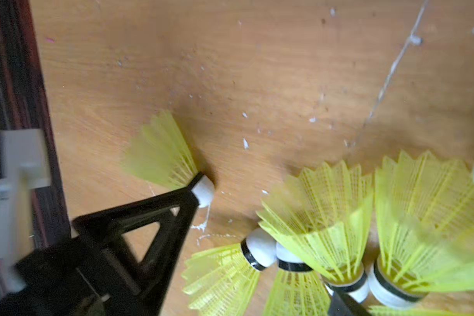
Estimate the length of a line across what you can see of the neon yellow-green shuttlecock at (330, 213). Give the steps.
Physical span ≈ 5.9 cm
Edges: (298, 255), (361, 174)
Apparent span = √((361 − 298)² + (255 − 174)²) = 103 px
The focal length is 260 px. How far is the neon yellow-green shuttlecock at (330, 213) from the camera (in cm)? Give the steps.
Depth = focal length × physical span / apparent span = 260 × 5.9 / 103 = 14.9 cm
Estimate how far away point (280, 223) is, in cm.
15.6
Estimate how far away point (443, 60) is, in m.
0.122
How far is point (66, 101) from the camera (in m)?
0.371
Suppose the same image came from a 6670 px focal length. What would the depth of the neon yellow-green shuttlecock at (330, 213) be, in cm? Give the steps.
Depth = focal length × physical span / apparent span = 6670 × 5.9 / 103 = 382.1 cm
